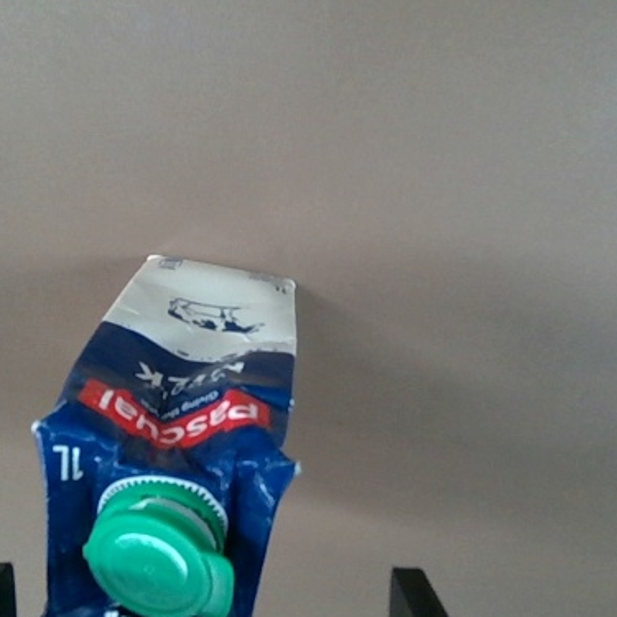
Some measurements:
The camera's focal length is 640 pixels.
Lining my fingers up with the green cap takes a sideways move of 1cm to the left.
In the gripper's camera frame, the direction toward the green cap is up.
